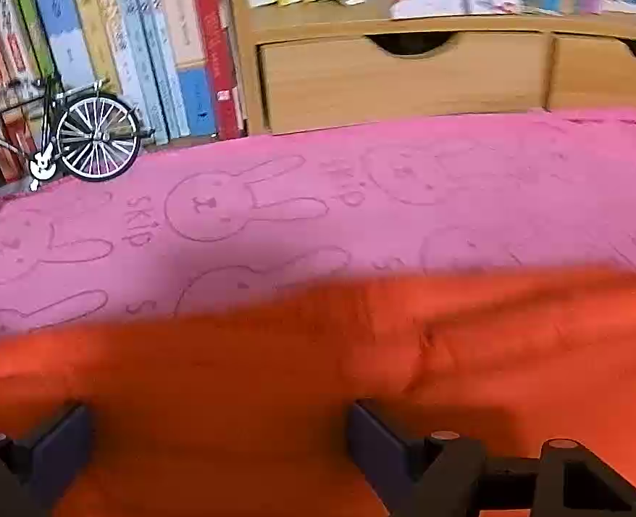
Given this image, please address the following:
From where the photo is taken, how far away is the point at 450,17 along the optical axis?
0.353m

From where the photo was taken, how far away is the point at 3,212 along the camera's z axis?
0.334 metres

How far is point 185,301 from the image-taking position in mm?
268

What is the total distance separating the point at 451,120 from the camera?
0.396 m

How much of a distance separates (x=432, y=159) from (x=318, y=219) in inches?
3.94

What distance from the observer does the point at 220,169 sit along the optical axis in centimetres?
35.8

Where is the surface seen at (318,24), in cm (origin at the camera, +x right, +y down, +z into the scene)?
(0.5, -15.9, 34.6)

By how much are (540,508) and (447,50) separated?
0.354m

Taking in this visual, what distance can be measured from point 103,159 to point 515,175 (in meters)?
0.285

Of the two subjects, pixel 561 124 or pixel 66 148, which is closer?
pixel 66 148

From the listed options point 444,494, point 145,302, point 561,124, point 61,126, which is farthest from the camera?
point 561,124

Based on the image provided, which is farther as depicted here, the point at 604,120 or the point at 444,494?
the point at 604,120

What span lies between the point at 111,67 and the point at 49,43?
5.0 cm

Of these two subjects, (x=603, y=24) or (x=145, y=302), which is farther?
(x=603, y=24)

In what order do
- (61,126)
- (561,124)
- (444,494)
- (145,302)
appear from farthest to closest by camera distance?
(561,124)
(61,126)
(145,302)
(444,494)

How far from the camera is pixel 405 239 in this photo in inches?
11.80

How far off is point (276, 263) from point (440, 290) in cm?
13.7

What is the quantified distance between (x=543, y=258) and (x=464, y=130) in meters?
0.138

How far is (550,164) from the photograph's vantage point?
358mm

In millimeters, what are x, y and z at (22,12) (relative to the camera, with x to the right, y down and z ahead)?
(-196, -175, 307)

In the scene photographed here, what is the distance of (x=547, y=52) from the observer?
38.1cm

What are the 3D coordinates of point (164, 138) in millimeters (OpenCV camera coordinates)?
(-115, -92, 395)

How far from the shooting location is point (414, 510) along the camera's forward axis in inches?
2.91
